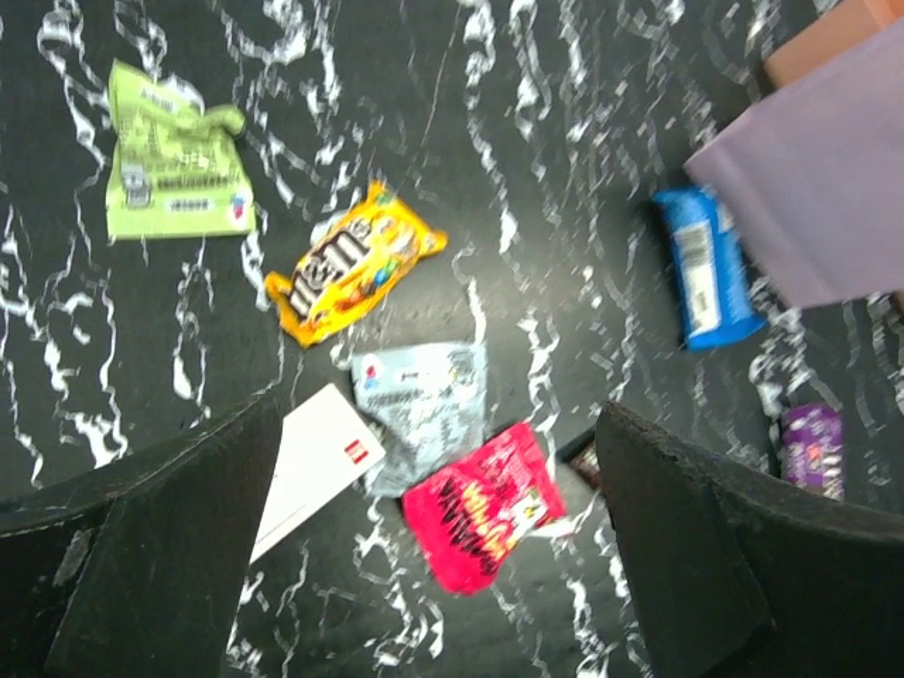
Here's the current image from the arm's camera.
### Fingertips to the purple-brown packet located at (x=811, y=427): how far, in metres?
0.400 m

### how much distance between gripper fingers and the green packet located at (x=180, y=184)
Give it in metres.
0.279 m

### Robot, how far are your fingertips from the red packet located at (x=469, y=514), in metres?
0.231 m

